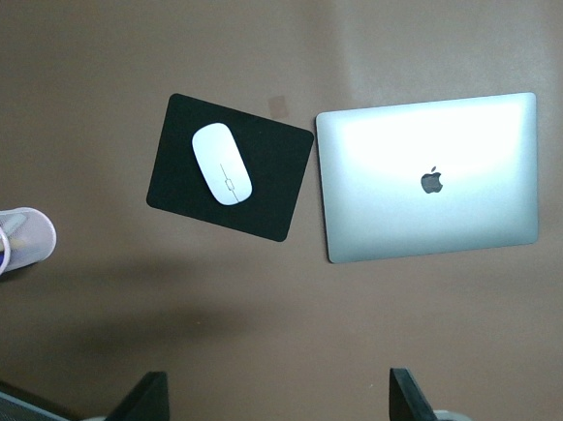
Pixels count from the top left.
**Is the laptop to the gripper's left or to its right?**
right

**How far is the laptop in front of your fingers, counting only the direction they point?**
approx. 371 mm

